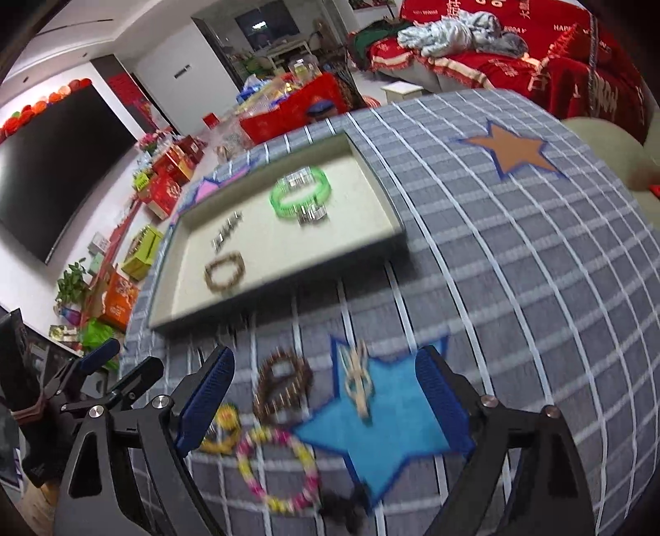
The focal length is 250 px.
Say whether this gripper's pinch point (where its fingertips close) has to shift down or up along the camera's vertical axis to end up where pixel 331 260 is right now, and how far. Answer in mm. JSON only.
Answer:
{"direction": "up", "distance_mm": 53}

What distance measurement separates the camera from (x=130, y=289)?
1.340 meters

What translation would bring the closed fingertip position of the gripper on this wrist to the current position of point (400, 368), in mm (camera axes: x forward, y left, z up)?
(34, -52, -23)

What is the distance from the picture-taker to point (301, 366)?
18.1 centimetres

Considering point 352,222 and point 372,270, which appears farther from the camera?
point 352,222

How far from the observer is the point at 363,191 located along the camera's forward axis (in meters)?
0.268

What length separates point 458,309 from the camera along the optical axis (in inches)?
6.60

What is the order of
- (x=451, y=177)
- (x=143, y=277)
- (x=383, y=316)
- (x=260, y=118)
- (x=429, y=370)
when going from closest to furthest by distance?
1. (x=429, y=370)
2. (x=383, y=316)
3. (x=451, y=177)
4. (x=260, y=118)
5. (x=143, y=277)

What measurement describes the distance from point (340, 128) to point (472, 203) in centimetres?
28.4

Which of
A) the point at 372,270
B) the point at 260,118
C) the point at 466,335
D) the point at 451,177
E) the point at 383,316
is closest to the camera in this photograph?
the point at 466,335

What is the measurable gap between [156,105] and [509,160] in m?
5.307

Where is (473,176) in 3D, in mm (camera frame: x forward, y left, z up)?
(225, -164, 115)

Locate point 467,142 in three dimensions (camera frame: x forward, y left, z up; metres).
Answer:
(0.257, -0.190, 0.183)

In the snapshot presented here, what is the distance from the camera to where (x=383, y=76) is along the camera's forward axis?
202.8cm

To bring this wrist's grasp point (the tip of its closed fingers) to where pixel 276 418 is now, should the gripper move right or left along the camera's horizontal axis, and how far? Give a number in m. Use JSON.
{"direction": "left", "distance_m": 0.037}

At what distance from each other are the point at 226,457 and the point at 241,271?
18.8 centimetres

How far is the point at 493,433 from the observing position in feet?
0.171

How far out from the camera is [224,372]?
0.100 meters

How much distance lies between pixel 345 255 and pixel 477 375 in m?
0.131

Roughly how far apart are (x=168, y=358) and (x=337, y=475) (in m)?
0.228

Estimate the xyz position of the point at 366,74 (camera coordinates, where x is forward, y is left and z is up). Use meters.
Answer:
(2.265, -0.523, 2.498)

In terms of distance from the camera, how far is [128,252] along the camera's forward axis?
1540mm

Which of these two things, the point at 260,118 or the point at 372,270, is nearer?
the point at 372,270

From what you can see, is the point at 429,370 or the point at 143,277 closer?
the point at 429,370

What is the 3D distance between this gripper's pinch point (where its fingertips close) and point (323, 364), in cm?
6.2

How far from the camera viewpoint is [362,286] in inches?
8.19

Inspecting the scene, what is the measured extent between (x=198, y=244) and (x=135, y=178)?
2702mm
